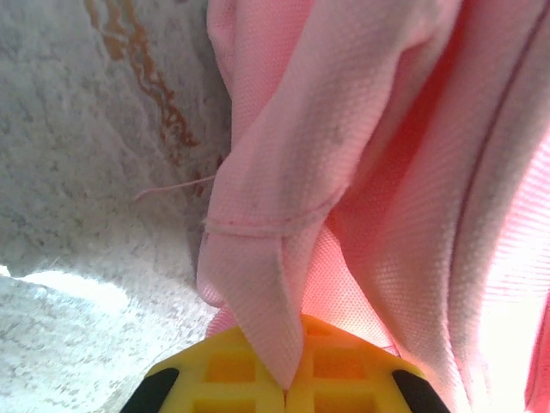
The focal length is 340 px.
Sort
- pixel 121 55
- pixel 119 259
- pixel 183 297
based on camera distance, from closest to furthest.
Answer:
pixel 121 55 < pixel 119 259 < pixel 183 297

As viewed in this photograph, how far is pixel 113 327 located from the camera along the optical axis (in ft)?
0.34

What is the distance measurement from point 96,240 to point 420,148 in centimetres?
8.3

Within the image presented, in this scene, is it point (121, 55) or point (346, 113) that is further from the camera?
point (121, 55)

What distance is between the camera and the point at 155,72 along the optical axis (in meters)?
0.08

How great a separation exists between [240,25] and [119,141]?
0.135 ft

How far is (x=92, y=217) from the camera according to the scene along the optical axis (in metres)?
0.09

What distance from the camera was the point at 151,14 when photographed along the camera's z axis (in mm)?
78

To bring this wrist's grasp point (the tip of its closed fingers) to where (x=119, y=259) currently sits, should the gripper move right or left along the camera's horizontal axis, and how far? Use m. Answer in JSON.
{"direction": "left", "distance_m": 0.048}

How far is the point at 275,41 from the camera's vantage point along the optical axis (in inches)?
3.01

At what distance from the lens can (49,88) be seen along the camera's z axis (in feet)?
0.23

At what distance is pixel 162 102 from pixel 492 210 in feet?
0.26

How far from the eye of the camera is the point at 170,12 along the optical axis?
0.263 feet

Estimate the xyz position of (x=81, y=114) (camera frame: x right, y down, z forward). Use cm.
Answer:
(-4.5, -2.1, 7.6)

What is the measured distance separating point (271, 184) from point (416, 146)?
0.03 m

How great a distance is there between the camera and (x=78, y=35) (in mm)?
70

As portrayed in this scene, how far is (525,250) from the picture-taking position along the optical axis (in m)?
0.07

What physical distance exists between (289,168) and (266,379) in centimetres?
3.8

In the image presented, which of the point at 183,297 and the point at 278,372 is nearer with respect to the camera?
the point at 278,372

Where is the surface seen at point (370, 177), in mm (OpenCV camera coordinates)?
(20, -6, 72)

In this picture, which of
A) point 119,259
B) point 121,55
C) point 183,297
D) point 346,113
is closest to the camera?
point 346,113

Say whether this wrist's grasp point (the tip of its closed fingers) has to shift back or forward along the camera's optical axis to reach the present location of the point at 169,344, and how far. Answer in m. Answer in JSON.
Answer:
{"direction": "forward", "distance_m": 0.032}

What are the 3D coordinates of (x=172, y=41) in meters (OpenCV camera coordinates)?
(-0.027, -0.041, 0.083)

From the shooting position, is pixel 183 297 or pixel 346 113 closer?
pixel 346 113

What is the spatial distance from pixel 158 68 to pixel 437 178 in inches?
2.73

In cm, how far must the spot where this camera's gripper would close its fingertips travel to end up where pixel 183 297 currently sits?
4.4

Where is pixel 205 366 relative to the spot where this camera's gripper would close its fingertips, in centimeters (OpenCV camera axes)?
(-1.6, -0.4, -2.8)
